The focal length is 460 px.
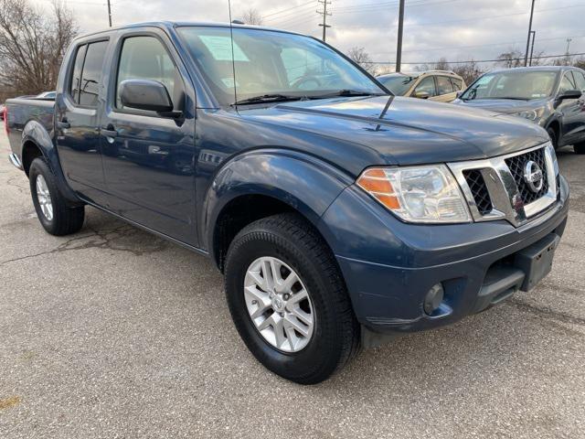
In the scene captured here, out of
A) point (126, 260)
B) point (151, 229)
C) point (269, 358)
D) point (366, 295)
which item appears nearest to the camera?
point (366, 295)

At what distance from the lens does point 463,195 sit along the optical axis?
6.17 ft

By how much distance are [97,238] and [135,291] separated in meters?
1.49

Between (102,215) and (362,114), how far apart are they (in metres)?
4.06

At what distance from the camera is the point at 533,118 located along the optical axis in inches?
246

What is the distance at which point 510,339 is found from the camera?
264 centimetres

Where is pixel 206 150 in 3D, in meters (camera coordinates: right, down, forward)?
(-0.47, -0.38, 2.53)

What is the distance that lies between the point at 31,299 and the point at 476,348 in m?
2.99

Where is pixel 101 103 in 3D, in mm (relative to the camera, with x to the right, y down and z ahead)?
(-1409, -855, 3424)

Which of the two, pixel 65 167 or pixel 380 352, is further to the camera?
pixel 65 167

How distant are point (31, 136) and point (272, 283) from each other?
3.44 metres

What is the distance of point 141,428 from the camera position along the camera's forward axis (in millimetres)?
2047

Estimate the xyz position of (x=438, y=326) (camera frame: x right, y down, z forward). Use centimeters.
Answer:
(60, 44, 191)

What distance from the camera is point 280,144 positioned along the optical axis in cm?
216

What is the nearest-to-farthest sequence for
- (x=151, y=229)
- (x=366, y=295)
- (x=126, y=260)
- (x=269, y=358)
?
(x=366, y=295), (x=269, y=358), (x=151, y=229), (x=126, y=260)

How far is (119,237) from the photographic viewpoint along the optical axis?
465cm

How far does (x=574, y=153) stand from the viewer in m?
8.91

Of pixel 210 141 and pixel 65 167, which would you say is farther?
pixel 65 167

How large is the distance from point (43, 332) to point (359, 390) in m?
1.96

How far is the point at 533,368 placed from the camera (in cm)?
238

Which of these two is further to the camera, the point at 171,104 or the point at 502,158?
the point at 171,104

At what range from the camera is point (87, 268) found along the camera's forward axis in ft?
12.7

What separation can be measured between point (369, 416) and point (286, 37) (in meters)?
2.67
